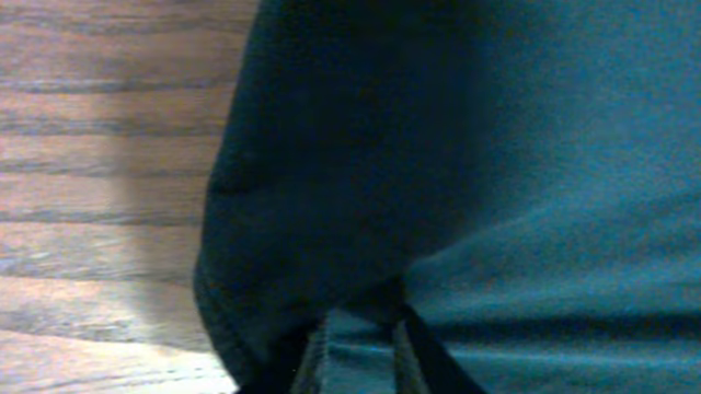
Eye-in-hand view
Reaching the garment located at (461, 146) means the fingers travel three centimetres right, five centimetres up and one centimetre forward.
